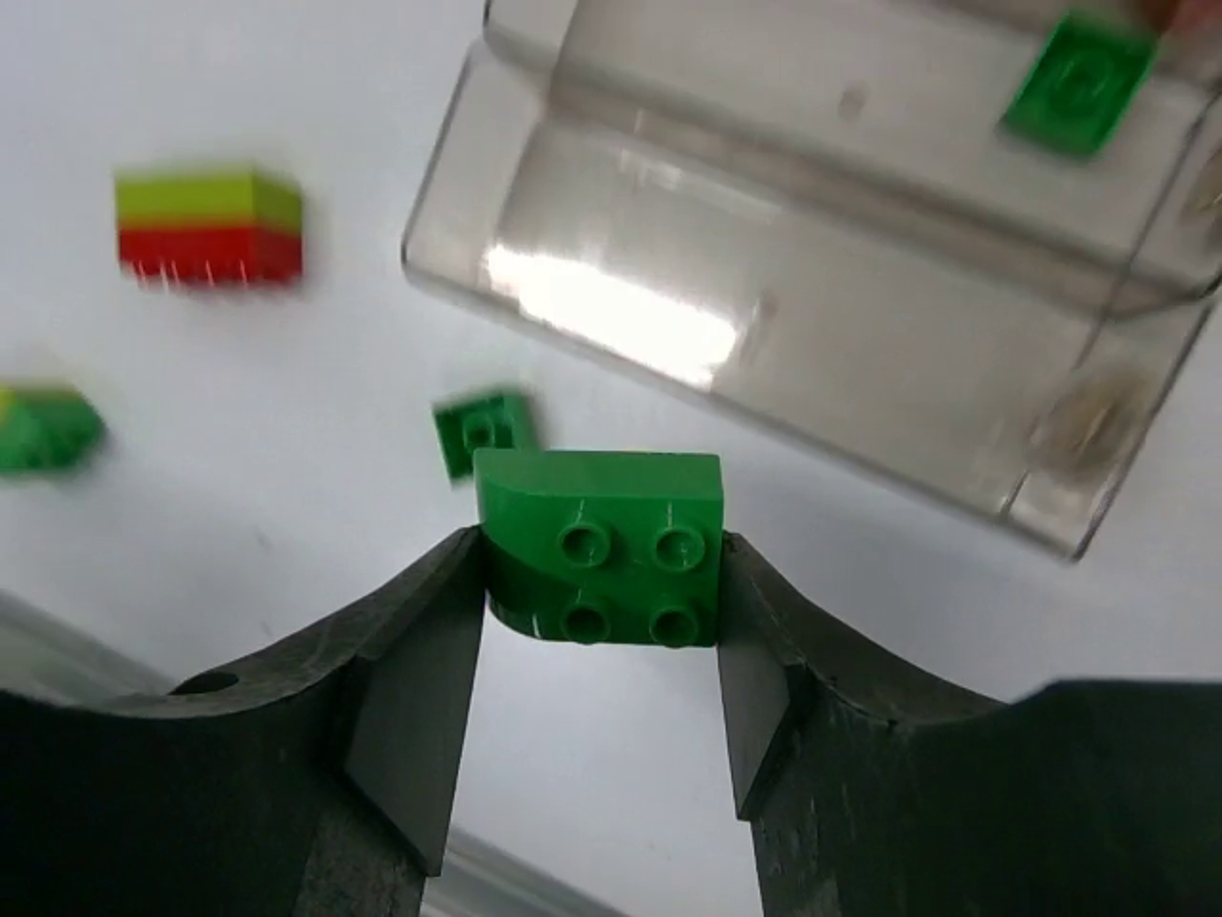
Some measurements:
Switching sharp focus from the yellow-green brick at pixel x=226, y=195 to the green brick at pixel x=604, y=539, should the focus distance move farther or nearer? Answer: nearer
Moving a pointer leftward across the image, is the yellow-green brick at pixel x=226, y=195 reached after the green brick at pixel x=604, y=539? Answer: yes
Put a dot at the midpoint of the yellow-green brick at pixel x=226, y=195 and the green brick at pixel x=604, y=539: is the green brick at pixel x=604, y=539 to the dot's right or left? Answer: right
